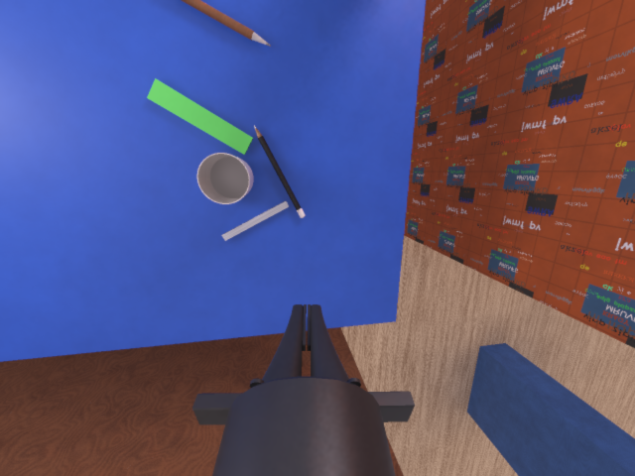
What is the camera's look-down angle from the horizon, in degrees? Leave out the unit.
72
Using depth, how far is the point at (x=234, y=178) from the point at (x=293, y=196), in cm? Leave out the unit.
7.6
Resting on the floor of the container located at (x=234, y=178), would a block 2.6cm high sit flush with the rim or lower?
Yes
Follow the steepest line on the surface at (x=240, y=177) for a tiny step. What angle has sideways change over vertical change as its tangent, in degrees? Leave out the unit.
90
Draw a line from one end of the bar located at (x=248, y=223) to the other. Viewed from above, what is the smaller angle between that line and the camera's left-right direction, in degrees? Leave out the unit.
27
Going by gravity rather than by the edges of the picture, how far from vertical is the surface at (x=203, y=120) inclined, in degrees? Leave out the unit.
90
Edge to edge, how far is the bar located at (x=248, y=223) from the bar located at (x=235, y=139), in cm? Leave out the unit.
7.4
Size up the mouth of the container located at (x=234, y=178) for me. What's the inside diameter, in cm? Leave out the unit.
5.1
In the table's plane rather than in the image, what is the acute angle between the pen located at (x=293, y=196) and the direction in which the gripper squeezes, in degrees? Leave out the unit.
62
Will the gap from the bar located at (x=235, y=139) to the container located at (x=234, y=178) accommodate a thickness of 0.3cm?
Yes
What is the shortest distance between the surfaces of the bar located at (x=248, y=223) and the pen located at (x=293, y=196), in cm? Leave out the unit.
0.7
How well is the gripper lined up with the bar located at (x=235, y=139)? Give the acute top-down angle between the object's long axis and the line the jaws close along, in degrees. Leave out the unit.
29
